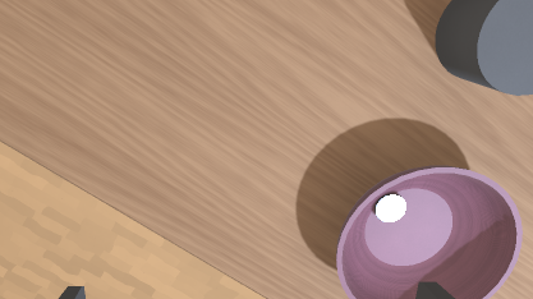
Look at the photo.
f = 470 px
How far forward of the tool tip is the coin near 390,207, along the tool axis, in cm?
13.9 centimetres

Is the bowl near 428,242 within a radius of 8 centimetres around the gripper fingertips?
no

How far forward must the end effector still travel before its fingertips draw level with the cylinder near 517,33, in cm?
10.2 centimetres

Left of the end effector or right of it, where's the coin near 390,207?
right

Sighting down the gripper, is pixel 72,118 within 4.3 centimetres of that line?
no

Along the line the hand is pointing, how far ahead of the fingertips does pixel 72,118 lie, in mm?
153 millimetres

